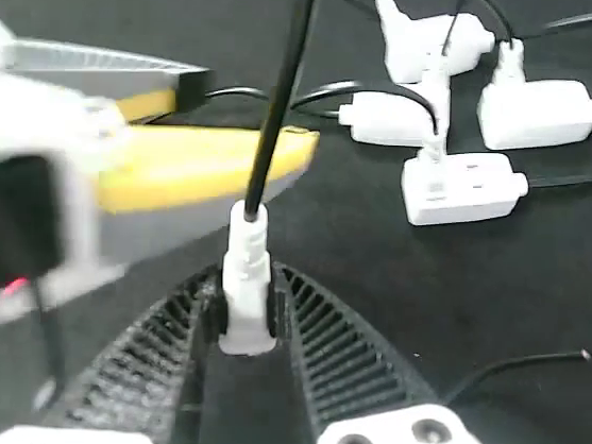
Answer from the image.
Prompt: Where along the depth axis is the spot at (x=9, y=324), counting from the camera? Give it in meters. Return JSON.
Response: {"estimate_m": 0.245}

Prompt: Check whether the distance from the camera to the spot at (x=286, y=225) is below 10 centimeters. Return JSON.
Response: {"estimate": false}

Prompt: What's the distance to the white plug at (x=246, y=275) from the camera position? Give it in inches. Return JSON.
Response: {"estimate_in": 4.8}

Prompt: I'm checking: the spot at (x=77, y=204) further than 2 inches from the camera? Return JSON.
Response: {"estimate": true}

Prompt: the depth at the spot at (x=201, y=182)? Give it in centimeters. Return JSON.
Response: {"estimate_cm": 10.5}

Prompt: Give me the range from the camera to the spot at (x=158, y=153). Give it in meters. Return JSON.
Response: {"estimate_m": 0.105}

